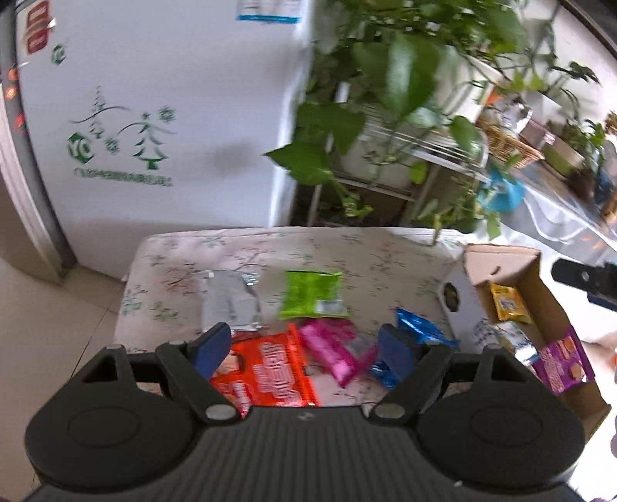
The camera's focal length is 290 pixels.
Query: Please estimate how far the pink packet at (336, 350) lies from the silver packet at (230, 299). Tell me briefly.
Result: Just about 11.9 cm.
Query: Which is closest to the camera between the surface at (77, 323) and the surface at (97, 132)? Tell me briefly.
Result: Should be the surface at (97, 132).
Query: What depth would a depth sensor at the camera report for the yellow packet at (507, 303)? Tell me briefly.
Result: About 34.5 cm.
Query: The cardboard box at (540, 294) — depth? Tell me briefly.
Result: Approximately 34.8 cm.
Query: Camera-to-green packet at (312, 294) range? Tell me briefly.
Result: The depth is 31.8 cm.
Query: Camera distance of the flowery cloth at (231, 251)? Tell me briefly.
Result: Around 37.8 cm.
Query: distance camera the pink packet at (336, 350)
Tell me briefly.
Result: About 27.9 cm from the camera.
Query: Estimate how far from the lens the silver packet at (230, 299) is. Tell me briefly.
Result: 28.6 cm.
